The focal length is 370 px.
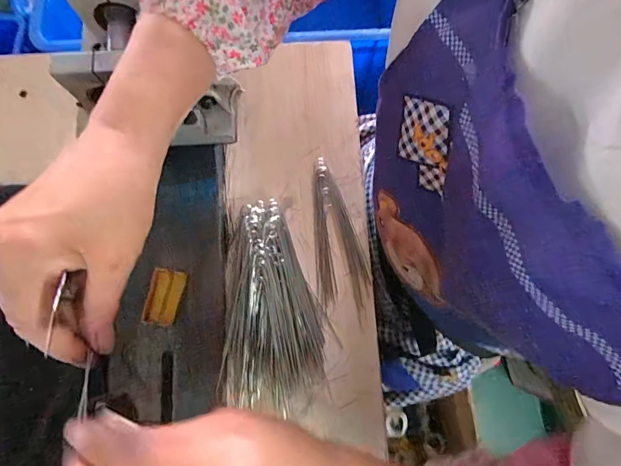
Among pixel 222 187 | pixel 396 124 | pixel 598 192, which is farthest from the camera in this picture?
pixel 222 187

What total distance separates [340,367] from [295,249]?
13.6 cm

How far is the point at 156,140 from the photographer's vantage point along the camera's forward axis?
0.216 metres

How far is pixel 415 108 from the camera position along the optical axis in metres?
0.251

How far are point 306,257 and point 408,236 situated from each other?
5.53 inches

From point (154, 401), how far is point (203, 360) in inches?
2.05

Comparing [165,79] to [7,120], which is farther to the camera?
[7,120]

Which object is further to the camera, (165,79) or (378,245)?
(378,245)

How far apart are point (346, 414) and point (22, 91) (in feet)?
1.731

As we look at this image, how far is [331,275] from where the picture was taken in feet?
1.326

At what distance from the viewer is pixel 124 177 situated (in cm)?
20.2

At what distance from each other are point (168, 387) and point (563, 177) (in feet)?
1.113

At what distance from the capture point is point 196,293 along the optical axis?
38.0 cm

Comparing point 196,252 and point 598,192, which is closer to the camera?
point 598,192

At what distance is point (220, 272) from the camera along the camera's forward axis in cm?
39.9

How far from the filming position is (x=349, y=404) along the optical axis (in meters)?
0.380

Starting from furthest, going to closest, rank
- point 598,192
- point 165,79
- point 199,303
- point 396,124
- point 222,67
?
point 199,303
point 396,124
point 222,67
point 165,79
point 598,192

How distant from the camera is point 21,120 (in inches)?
17.07

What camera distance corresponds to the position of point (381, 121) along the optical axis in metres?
0.296

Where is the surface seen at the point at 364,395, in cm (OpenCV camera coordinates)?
(5.7, 17.1, 38.3)

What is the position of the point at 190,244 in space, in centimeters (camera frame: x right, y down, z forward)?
(-13.0, 1.2, 39.6)

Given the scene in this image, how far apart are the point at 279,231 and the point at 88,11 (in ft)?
0.795

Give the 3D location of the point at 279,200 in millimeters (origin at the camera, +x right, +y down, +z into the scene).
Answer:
(-36, -37, 422)
